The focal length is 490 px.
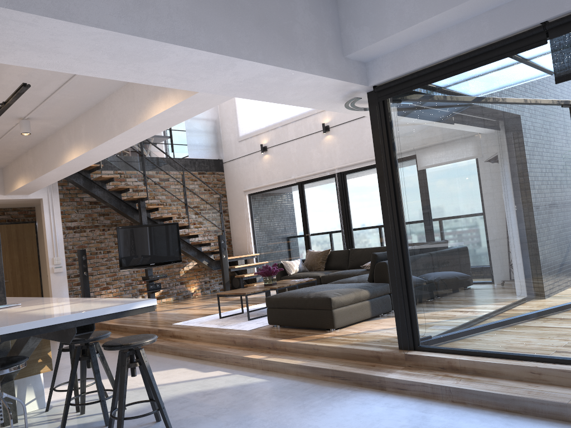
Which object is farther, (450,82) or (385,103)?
(385,103)

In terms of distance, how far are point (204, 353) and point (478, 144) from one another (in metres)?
3.42

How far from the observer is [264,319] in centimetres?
619

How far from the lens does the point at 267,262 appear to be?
10.3 meters

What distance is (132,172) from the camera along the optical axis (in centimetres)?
868

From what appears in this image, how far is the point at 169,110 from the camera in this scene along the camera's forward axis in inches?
173

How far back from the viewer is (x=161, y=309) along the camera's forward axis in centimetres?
867

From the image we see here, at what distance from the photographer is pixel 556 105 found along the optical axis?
9.85ft

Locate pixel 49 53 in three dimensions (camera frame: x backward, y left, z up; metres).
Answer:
(-2.54, 1.21, 0.87)

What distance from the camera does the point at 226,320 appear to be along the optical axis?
6.42 m

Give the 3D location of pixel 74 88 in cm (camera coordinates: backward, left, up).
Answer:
(-482, 206, 130)

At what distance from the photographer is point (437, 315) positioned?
3.66 meters

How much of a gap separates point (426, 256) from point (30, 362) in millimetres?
3318

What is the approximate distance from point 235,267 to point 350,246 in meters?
2.38

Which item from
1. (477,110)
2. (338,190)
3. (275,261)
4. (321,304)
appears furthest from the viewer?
(275,261)

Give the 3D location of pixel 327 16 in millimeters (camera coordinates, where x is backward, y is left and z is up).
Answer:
(-3528, -296, 1461)

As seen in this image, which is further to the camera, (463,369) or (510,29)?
(463,369)

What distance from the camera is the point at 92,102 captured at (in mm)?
5319

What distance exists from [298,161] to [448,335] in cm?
632

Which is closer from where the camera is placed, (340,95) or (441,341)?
(441,341)

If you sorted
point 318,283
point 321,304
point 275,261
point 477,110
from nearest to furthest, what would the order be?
point 477,110 → point 321,304 → point 318,283 → point 275,261

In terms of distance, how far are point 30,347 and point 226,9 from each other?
2527 mm

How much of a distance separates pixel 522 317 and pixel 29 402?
3.83m
